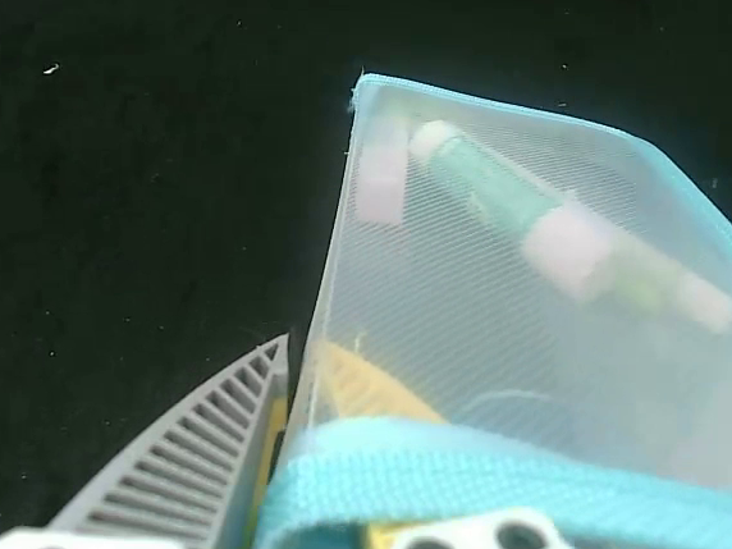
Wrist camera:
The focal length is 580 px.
* **distance camera to the surface at [105, 159]:** 11.5 inches
* **larger camera distance the surface at [60, 283] or the surface at [507, 18]:** The surface at [507, 18]
* **spatial distance the surface at [105, 159] to the surface at [507, 18]:** 9.5 inches
* **viewer distance to the surface at [247, 222]:** 11.6 inches
* **the surface at [170, 24] behind the surface at [143, 370] (depth):** 1.7 inches
